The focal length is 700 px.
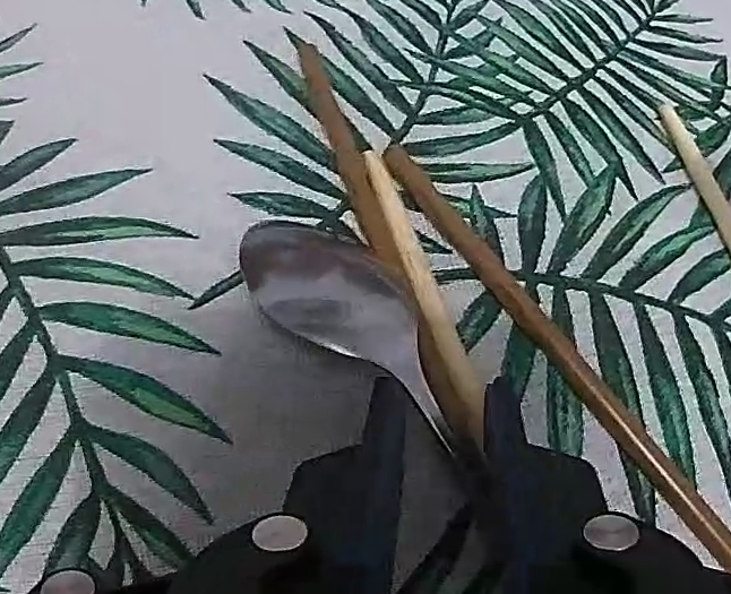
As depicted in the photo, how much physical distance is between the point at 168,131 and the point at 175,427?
7.0 cm

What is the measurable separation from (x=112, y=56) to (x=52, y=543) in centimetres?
11.8

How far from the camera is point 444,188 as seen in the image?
15.8 cm

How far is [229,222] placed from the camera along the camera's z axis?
0.488 feet

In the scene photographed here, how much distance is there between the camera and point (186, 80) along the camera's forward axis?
0.538ft

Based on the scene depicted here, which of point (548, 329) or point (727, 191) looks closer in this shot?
point (548, 329)

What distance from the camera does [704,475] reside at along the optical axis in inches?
5.31

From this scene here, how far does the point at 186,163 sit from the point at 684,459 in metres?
0.129

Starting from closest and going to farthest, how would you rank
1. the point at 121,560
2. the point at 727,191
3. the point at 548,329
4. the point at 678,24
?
the point at 121,560, the point at 548,329, the point at 727,191, the point at 678,24

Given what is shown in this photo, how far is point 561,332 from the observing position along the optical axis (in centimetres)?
14.5

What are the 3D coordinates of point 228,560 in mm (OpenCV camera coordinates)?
(-17, 33, 81)

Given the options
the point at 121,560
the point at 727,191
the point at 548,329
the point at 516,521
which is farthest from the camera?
the point at 727,191

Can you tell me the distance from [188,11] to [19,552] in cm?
14.0

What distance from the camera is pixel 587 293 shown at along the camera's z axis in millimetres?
151

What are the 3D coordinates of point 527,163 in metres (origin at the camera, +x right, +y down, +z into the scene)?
(0.040, -0.032, 0.165)

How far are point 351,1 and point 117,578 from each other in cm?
15.6

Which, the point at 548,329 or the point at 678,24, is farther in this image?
the point at 678,24

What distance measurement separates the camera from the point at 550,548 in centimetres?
8.1

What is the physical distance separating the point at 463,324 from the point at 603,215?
0.048m

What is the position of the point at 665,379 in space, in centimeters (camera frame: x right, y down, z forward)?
(6.6, 1.9, 14.4)

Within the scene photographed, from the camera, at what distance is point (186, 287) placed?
0.463 ft

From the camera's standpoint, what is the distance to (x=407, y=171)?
159 mm

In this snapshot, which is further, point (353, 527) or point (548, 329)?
point (548, 329)
